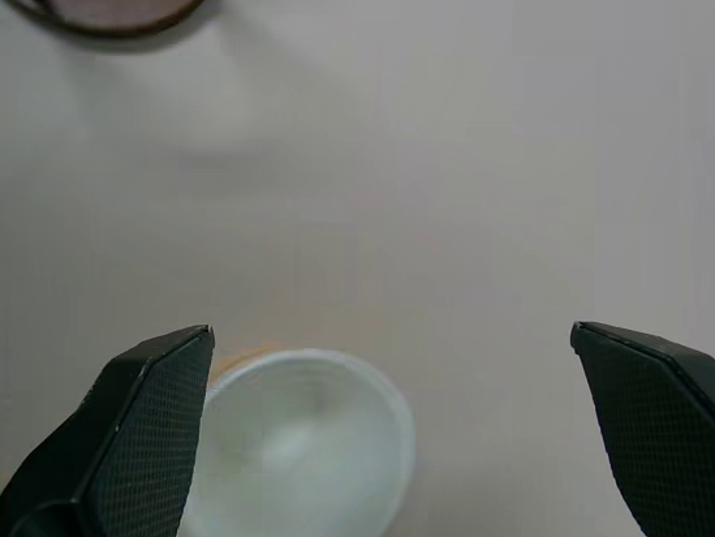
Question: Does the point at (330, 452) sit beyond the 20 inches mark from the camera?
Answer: nope

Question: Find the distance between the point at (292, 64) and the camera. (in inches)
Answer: 9.4 inches

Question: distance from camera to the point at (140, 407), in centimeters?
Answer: 6.7 centimeters

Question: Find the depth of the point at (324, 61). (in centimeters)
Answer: 24.3 centimeters

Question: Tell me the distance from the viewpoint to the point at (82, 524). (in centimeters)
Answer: 5.4 centimeters

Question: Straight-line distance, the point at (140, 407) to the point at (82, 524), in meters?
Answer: 0.016 meters

